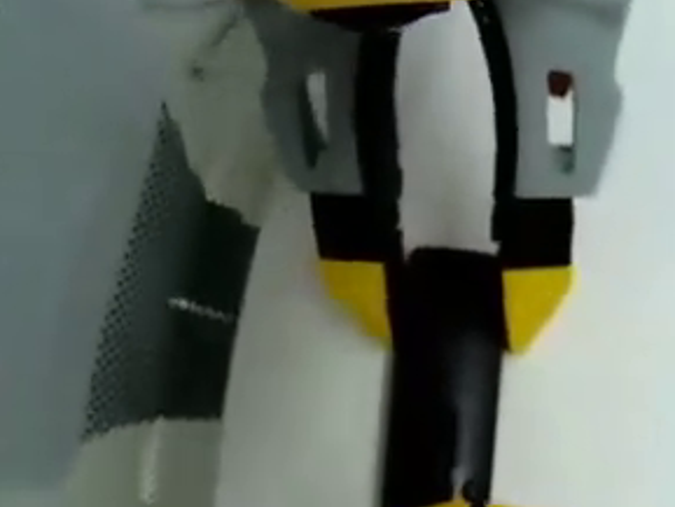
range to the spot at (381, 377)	183 mm.
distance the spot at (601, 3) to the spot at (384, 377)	146 mm.
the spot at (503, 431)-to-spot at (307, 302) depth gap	32 mm.
